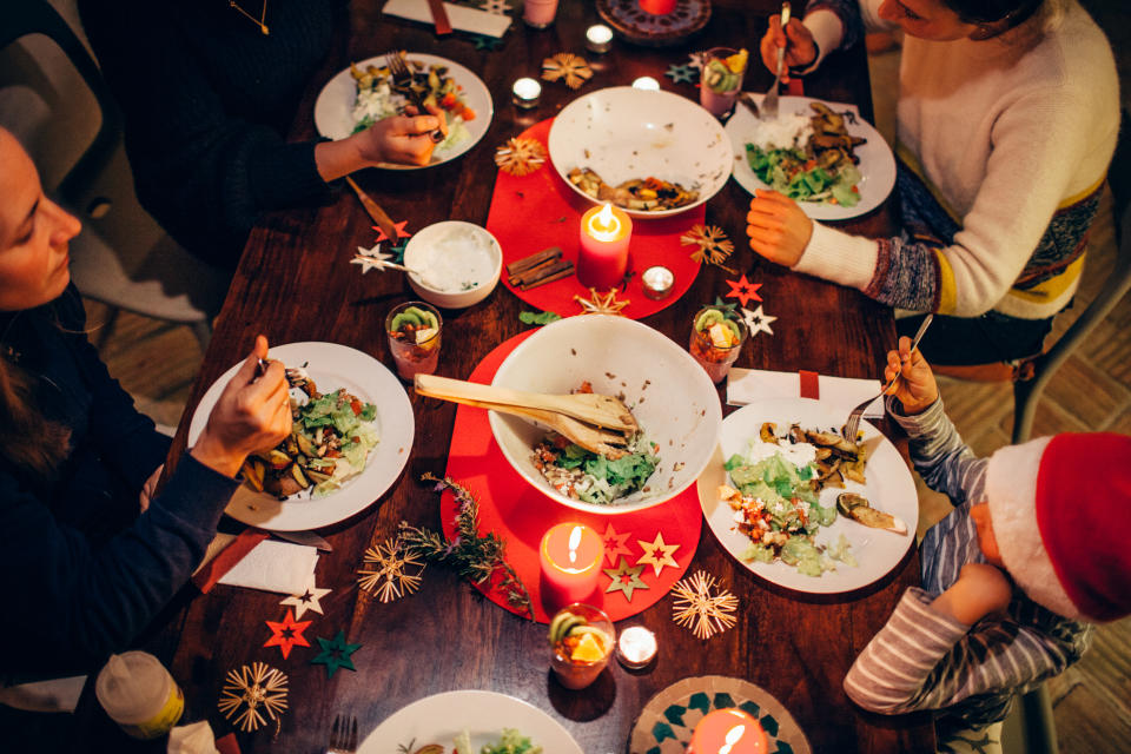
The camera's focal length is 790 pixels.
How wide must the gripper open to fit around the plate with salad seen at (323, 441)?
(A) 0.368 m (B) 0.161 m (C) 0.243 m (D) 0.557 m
(C) 0.243 m
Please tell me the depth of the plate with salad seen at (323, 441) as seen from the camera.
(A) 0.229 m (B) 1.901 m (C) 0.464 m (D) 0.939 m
(D) 0.939 m
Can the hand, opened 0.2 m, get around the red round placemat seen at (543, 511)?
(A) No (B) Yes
(A) No
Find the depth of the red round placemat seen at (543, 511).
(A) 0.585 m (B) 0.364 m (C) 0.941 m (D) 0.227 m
(C) 0.941 m
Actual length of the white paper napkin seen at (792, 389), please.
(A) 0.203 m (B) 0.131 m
(A) 0.203 m
